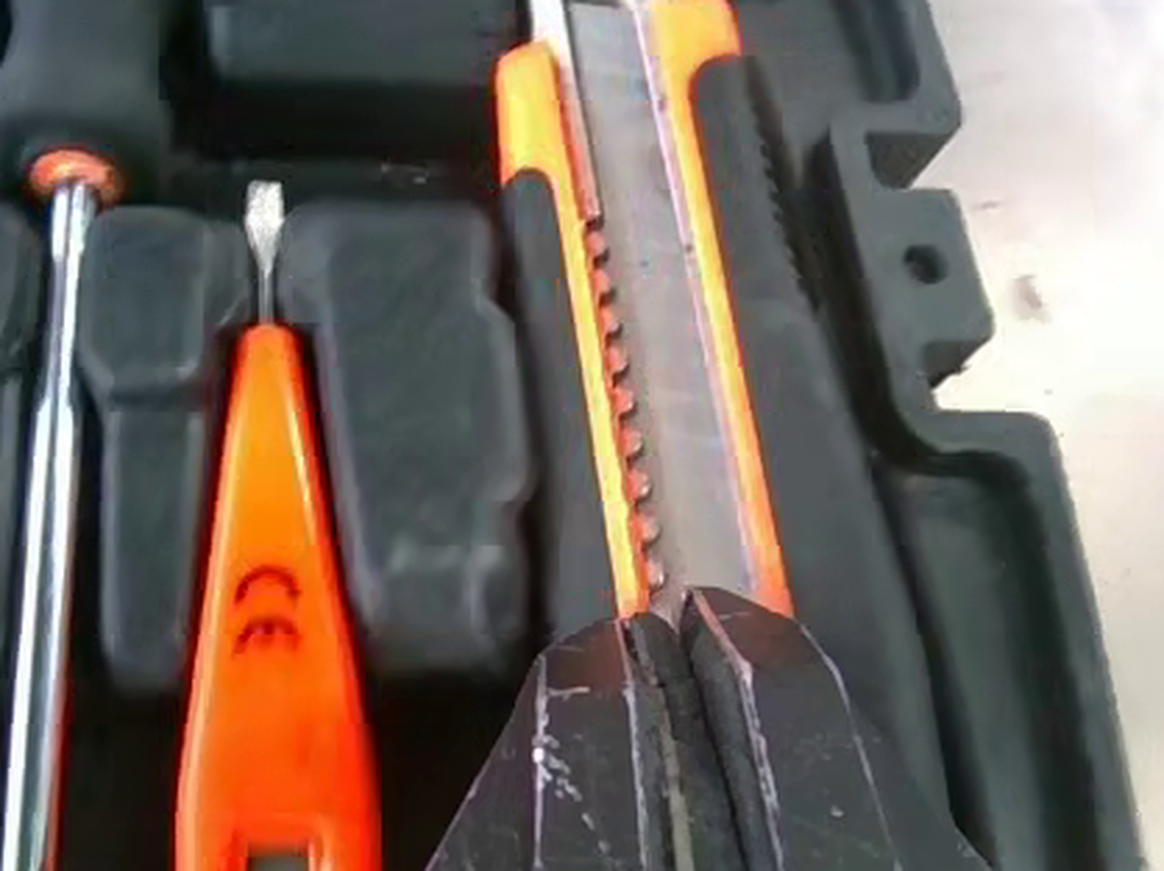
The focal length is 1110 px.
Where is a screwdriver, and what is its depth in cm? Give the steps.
Pixel: (277, 805)
Edge pixels: (190, 720), (363, 720)
Apparent span = 363 - 190 = 173 px
Actual span ≈ 1.5 cm
Depth = focal length · actual span / apparent span = 1110 · 1.5 / 173 = 9.6 cm
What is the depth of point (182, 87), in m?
0.12
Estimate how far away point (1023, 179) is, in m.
0.16
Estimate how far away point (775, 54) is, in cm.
13.1
